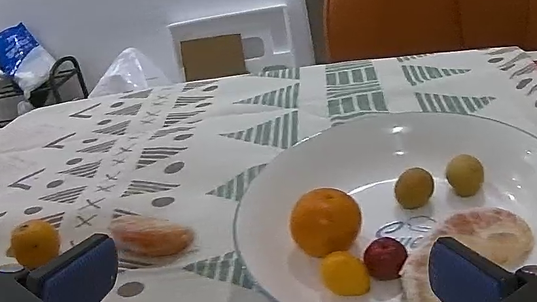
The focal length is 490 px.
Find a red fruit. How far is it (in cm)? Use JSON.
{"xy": [386, 258], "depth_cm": 25.3}
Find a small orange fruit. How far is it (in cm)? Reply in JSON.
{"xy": [345, 273], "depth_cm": 25.0}
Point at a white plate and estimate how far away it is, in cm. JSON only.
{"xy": [388, 142], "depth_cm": 35.2}
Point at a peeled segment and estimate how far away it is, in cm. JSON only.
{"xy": [486, 237], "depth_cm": 25.1}
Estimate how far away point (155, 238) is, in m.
0.322
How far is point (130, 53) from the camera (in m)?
1.790
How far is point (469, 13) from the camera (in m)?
0.783
